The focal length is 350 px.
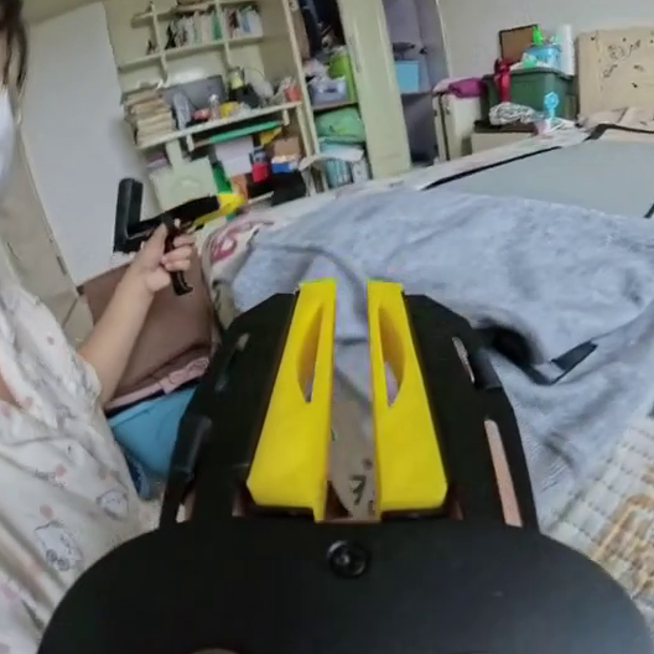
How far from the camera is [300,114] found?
287.9 cm

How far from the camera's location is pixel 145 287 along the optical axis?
599 mm

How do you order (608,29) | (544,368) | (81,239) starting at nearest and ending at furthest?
1. (544,368)
2. (608,29)
3. (81,239)

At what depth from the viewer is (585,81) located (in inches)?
71.21

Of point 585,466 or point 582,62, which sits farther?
point 582,62

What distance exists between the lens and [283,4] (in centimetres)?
229.6

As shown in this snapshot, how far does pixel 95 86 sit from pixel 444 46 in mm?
3589

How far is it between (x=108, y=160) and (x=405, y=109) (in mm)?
3274

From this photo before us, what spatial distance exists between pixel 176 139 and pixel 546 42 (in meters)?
3.210

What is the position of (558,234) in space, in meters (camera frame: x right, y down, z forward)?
(0.308, -0.117, 0.389)

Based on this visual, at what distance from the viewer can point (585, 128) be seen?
5.507ft

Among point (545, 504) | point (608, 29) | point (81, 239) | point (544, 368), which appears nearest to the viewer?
point (545, 504)

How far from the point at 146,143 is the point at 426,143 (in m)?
2.948

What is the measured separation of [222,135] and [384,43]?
194.2cm

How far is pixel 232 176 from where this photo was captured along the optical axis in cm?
313.3

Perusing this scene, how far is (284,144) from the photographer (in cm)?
302.0

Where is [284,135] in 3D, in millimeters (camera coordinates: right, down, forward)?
(-457, -1910, 3162)

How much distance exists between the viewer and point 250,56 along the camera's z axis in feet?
9.657

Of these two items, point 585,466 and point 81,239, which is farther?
point 81,239

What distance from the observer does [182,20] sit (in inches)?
94.31

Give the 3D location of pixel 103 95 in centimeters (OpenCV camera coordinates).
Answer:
(-224.4, -215.8, 252.2)

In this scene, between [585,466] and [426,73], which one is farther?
[426,73]

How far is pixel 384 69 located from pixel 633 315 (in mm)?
3737
